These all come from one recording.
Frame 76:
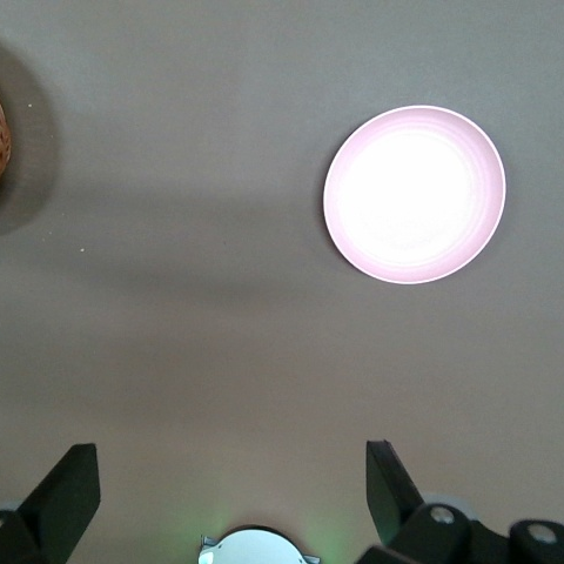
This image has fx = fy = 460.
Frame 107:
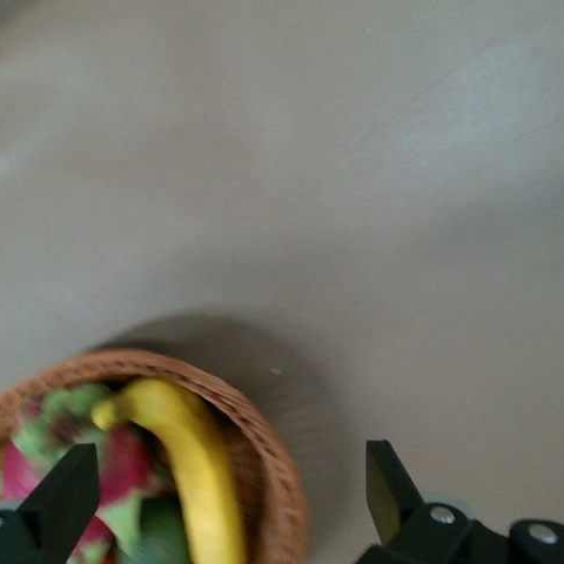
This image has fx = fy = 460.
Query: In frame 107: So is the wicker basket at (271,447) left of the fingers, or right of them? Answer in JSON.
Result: {"estimate": "right"}
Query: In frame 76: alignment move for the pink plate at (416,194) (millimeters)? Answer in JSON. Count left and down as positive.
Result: {"left_mm": -186, "down_mm": -119}
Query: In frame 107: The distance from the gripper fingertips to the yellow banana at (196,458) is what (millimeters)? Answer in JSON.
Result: {"estimate_mm": 176}
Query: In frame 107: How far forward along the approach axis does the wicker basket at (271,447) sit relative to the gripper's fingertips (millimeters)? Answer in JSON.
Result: {"estimate_mm": 135}
